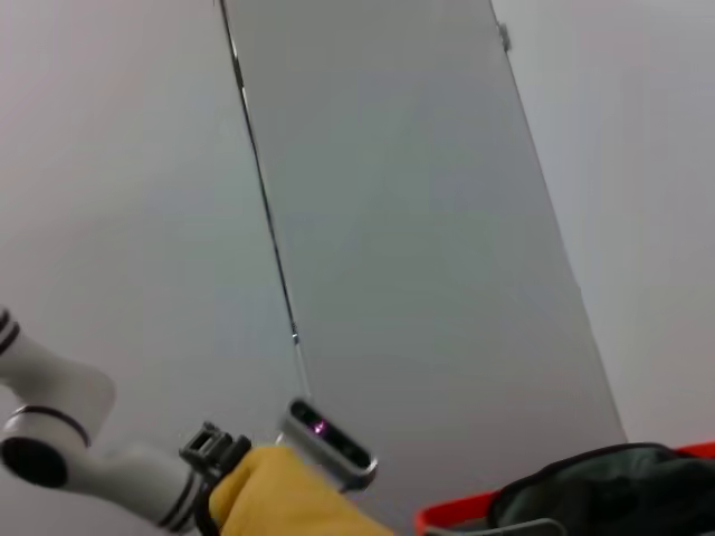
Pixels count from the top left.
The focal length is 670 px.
> How far off is the surface at (264,88) from whoever took this picture (centimeters)? Roughly is fine. Digits only.
94
> What's the straight distance from the red-rimmed bin at pixel (581,503) over to the surface at (0,144) (centimeters)? Roughly is fine. Digits only.
80
> What's the depth of the surface at (601,479) in this frame (centimeters)? Roughly is fine. Digits only.
75
> Distance of the red-rimmed bin at pixel (581,503) from camera < 30 cm? Reply YES or NO.
NO
